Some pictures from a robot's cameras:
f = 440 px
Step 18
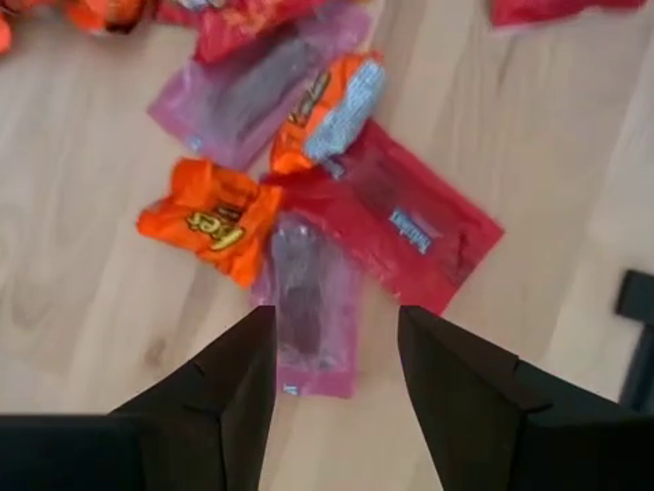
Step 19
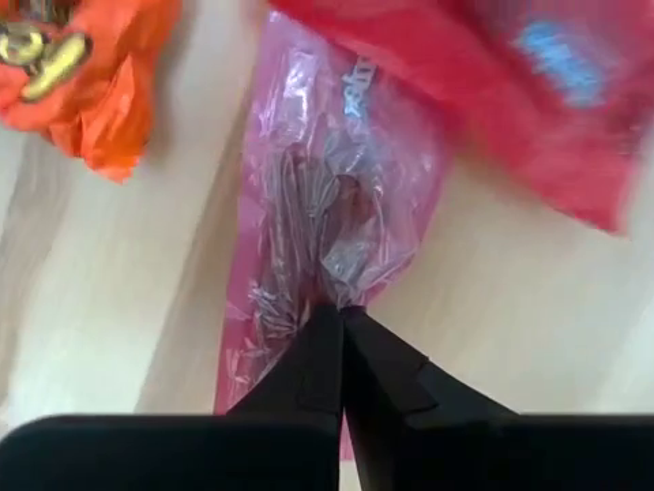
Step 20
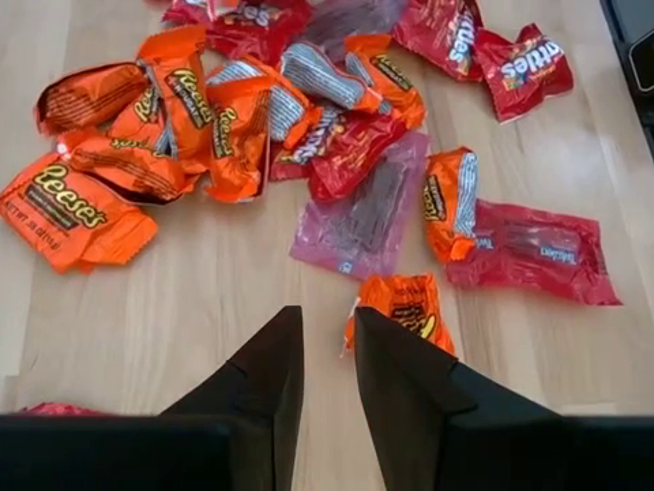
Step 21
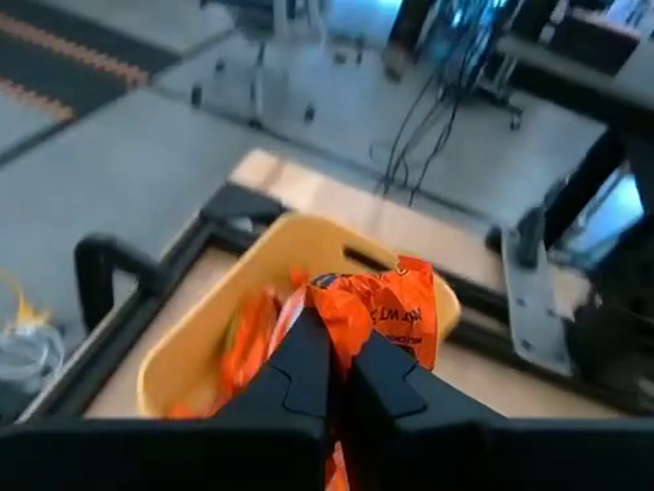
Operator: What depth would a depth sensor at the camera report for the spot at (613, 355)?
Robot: 36.4 centimeters.
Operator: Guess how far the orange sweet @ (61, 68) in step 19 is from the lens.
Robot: 8.4 centimeters.
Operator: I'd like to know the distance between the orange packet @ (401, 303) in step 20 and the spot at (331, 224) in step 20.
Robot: 6.1 centimeters.
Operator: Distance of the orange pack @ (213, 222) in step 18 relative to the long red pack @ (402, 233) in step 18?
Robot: 9.4 centimeters.
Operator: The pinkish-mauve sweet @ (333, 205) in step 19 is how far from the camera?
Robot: 11.4 centimeters.
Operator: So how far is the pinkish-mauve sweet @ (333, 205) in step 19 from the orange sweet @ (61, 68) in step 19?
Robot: 6.7 centimeters.
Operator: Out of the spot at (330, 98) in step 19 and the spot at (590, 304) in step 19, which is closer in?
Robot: The spot at (330, 98) in step 19.
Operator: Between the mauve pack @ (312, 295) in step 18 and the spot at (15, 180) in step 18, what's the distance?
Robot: 16.7 centimeters.
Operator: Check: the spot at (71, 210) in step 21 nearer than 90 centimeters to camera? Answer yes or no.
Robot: No.
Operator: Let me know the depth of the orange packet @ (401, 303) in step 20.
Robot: 24.2 centimeters.
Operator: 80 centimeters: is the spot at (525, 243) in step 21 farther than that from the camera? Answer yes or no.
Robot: No.
